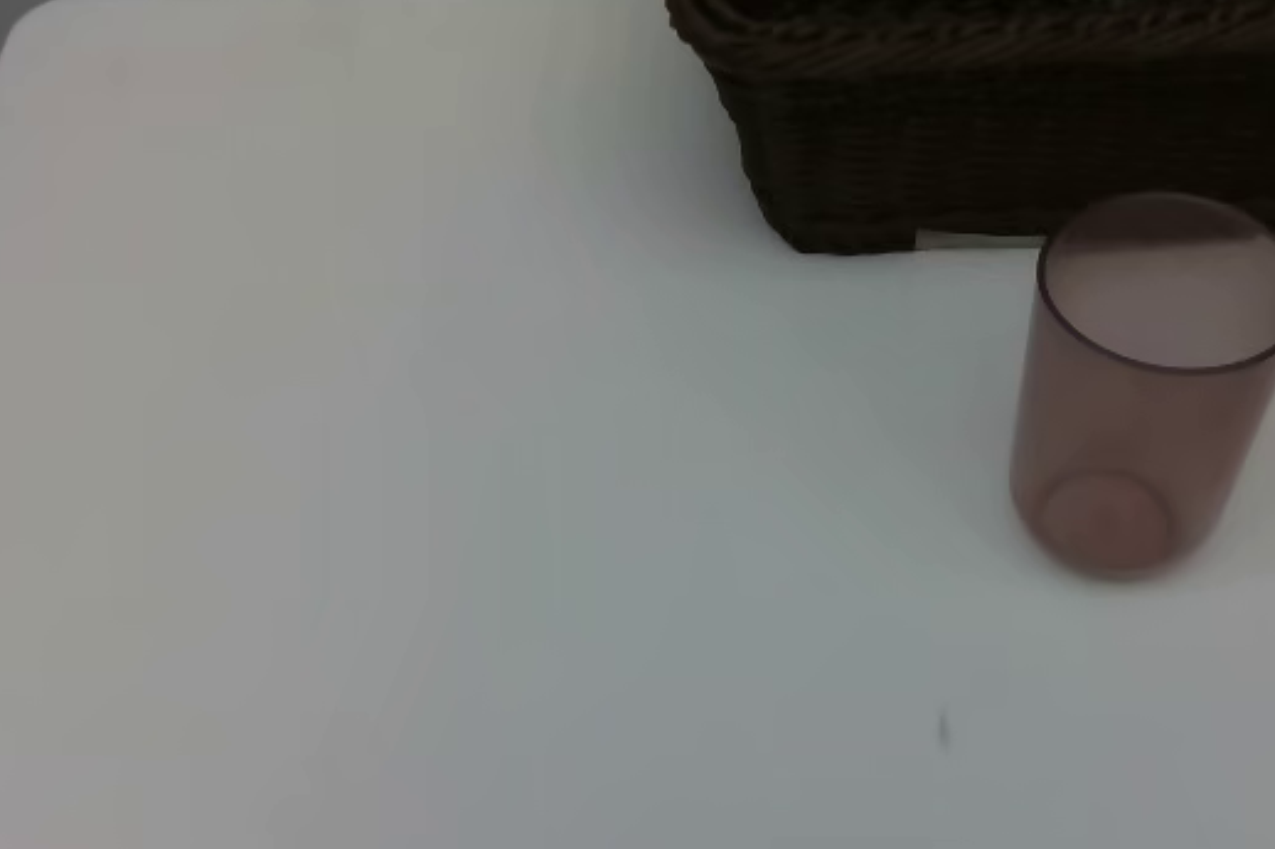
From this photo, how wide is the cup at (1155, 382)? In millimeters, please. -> About 65 millimeters
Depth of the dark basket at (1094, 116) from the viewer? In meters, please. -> About 0.482 meters
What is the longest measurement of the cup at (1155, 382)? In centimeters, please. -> About 11.0 centimeters
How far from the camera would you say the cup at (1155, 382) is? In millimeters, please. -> About 374 millimeters
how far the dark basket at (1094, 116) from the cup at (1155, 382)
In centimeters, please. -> About 14.5 centimeters
